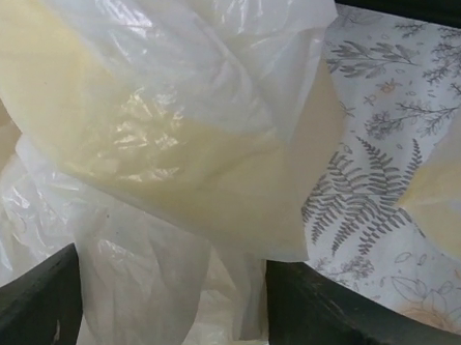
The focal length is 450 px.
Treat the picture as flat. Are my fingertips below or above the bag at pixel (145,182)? Below.
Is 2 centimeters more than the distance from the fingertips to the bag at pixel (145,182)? Nope.
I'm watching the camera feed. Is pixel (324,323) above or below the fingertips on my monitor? Below.
